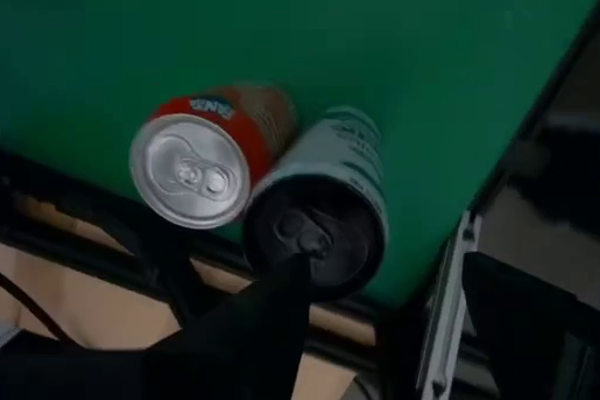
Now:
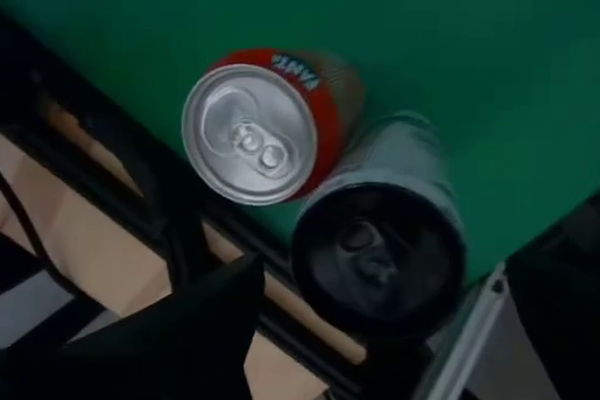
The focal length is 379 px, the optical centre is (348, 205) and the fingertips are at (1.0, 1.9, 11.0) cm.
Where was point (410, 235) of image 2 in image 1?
[334, 210]
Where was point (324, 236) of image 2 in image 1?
[266, 231]
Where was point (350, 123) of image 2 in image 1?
[282, 134]
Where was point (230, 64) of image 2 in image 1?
[157, 118]
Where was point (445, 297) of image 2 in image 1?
[377, 253]
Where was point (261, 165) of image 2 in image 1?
[209, 192]
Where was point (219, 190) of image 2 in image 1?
[183, 224]
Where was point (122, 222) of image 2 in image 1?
[121, 282]
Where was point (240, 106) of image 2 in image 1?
[177, 150]
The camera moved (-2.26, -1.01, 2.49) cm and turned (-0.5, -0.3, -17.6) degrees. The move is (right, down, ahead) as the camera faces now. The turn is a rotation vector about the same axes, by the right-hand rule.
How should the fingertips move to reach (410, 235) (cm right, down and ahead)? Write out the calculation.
In image 1: (334, 210)
Lens distortion: small
Corrected for the turn = (334, 210) rotated by (0.5, 0.3, 17.6) degrees = (336, 203)
Parallax in x = 336 - 410 = -74 px
Pixels from centre = 336 - 348 = -12 px
Depth = (focal length * move right - pixels from centre * move ahead) / parallax = (379 * (-2.26) - (-12) * 2.49) / (-74) = (-856.54 - (-29.88)) / (-74) = -826.66 / (-74) = 11.2 cm
Right of the camera = (x - centre x) * depth / focal length = (410 - 348) * 11.2 / 379 = 1.8 cm
Down from the camera = (y - centre y) * depth / focal length = (235 - 205) * 11.2 / 379 = 0.9 cm
Offset = (right, down, depth) - fingertips = (1.8, 0.9, 11.2) - (1.0, 1.9, 11.0) = (0.8, -1.0, 0.2) cm
Is that point where the fingertips would close? maybe
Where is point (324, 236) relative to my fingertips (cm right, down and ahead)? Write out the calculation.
In image 1: (266, 231)
Lens distortion: small
Corrected for the turn = (266, 231) rotated by (0.5, 0.3, 17.6) degrees = (265, 202)
Parallax in x = 265 - 324 = -59 px
Pixels from centre = 265 - 348 = -83 px
Depth = (focal length * move right - pixels from centre * move ahead) / parallax = (379 * (-2.26) - (-83) * 2.49) / (-59) = (-856.54 - (-206.67)) / (-59) = -649.87 / (-59) = 11.0 cm
Right of the camera = (x - centre x) * depth / focal length = (324 - 348) * 11.0 / 379 = -0.7 cm
Down from the camera = (y - centre y) * depth / focal length = (236 - 205) * 11.0 / 379 = 0.9 cm
Offset = (right, down, depth) - fingertips = (-0.7, 0.9, 11.0) - (1.0, 1.9, 11.0) = (-1.7, -1.0, 0.0) cm
Is that point where the fingertips would close? yes
